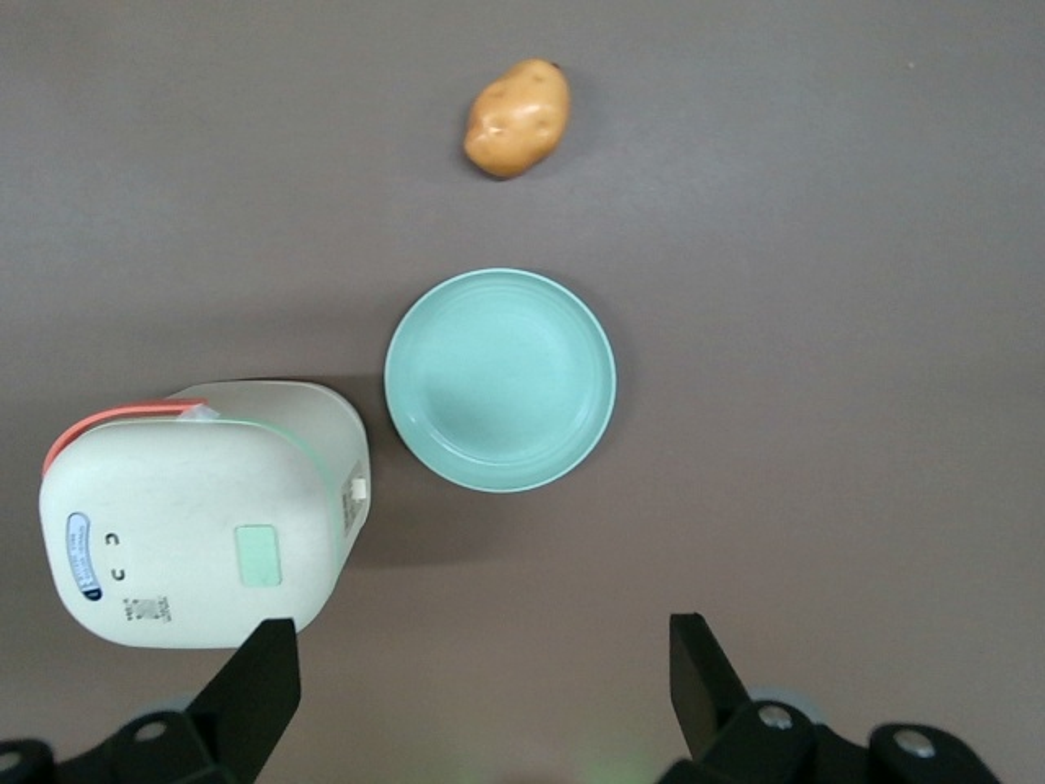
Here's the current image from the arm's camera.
Tell me how wide the pale green button is. Answer: 2.6 centimetres
